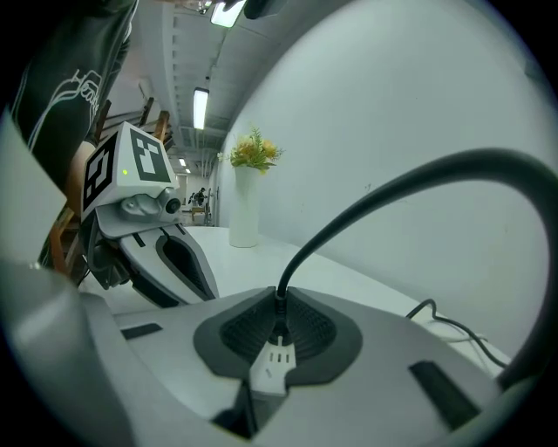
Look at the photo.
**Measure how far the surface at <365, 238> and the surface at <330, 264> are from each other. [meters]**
Close to 0.111m.

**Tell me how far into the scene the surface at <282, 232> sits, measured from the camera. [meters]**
Approximately 0.610m.

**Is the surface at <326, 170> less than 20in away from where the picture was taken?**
Yes

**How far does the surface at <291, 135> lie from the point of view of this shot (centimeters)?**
56.3cm, roughly.

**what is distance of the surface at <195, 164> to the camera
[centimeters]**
I'd estimate 340.7cm.

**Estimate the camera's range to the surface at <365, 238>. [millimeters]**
I'd estimate 292mm.

